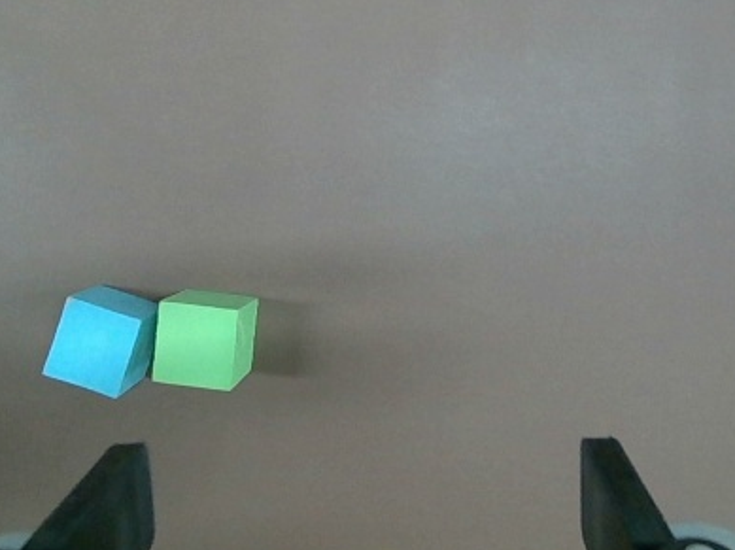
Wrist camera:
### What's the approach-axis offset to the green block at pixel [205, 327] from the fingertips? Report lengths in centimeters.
36.3 cm

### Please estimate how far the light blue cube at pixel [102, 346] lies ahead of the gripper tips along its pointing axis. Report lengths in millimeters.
364 mm

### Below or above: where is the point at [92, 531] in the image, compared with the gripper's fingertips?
below

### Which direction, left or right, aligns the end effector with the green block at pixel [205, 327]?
left

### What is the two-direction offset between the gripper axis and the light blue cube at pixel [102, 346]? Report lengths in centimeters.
21.6 cm left, 10.2 cm down

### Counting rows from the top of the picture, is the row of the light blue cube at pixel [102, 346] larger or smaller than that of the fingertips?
smaller

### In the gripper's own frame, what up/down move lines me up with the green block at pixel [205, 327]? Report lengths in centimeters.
8.7 cm down

